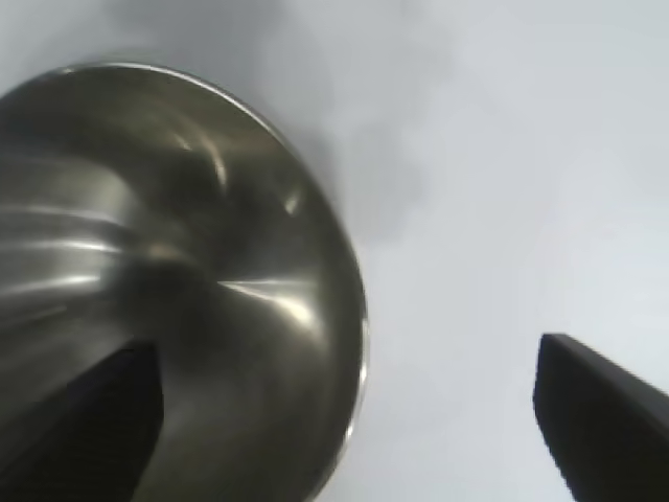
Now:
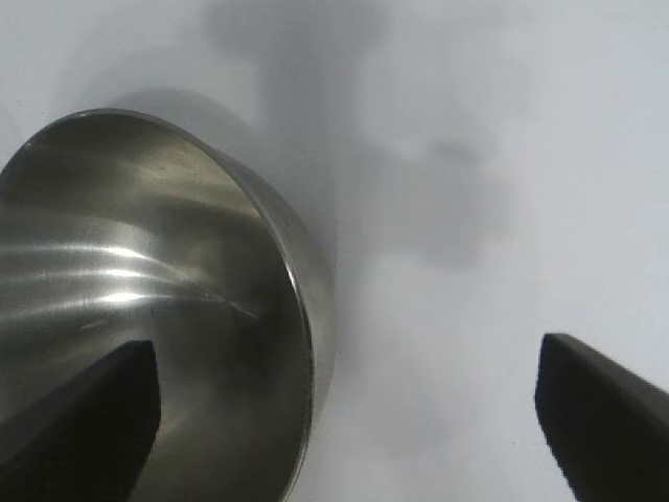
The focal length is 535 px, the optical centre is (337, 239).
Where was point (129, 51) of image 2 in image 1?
out of view
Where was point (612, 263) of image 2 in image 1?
[402, 210]
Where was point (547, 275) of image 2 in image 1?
[351, 221]
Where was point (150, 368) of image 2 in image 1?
on the gripper
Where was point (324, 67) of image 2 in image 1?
[154, 16]
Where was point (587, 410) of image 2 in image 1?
on the gripper
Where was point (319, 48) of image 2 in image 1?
out of view
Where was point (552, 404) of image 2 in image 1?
on the gripper
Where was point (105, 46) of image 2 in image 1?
out of view
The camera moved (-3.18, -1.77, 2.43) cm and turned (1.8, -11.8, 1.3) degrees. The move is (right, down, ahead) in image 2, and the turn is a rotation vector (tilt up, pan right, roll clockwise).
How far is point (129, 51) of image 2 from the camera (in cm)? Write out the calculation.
Same point in image 1: out of view, so can't triangulate
Depth ≈ 32.6 cm
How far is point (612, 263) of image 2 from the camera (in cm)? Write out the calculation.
Same point in image 1: (402, 210)
Lens distortion: small
Without the rotation = (402, 210) rotated by (-1.8, 11.8, -1.3) degrees = (518, 223)
Shift in x = 518 - 612 = -94 px
Pixels from centre = 518 - 337 = 181 px
Depth = (focal length · move right - pixels from centre · move ahead) / shift = (535 · (-3.18) - 181 · 2.43) / (-94) = (-1701.3 - 439.83) / (-94) = -2141.13 / (-94) = 22.8 cm
